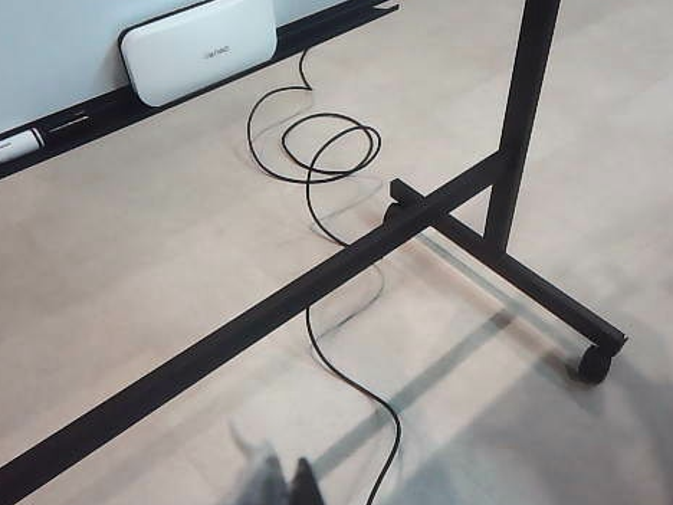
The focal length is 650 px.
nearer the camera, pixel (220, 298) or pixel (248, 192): pixel (220, 298)
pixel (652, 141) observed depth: 5.0ft
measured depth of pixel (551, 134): 5.1ft
